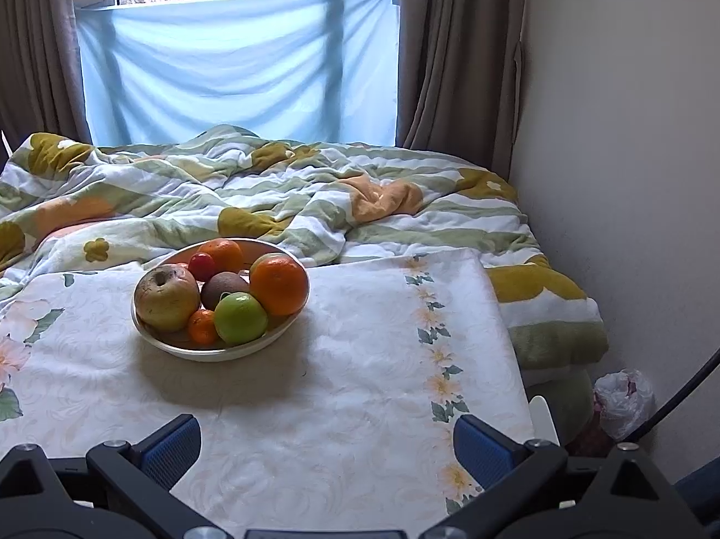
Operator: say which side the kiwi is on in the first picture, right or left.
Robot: left
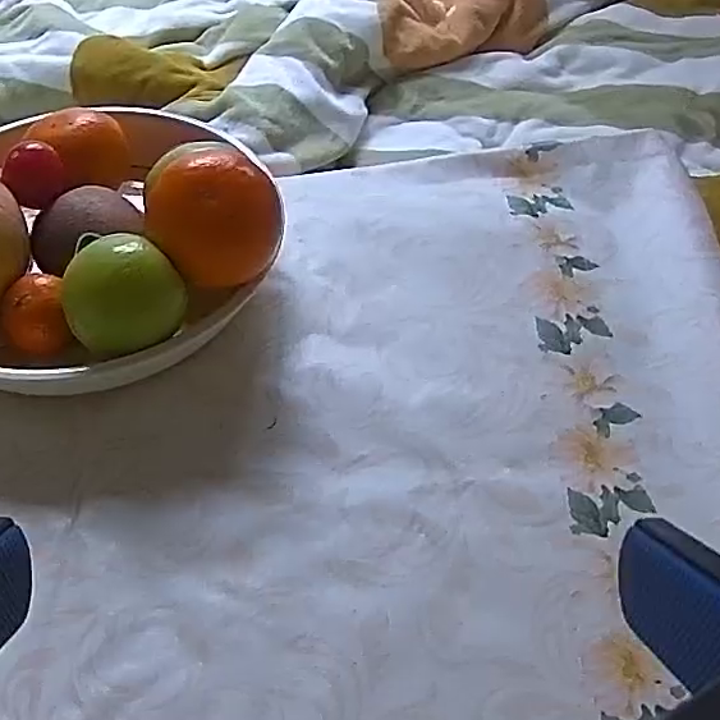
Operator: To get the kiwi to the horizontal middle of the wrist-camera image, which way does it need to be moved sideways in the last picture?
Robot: right
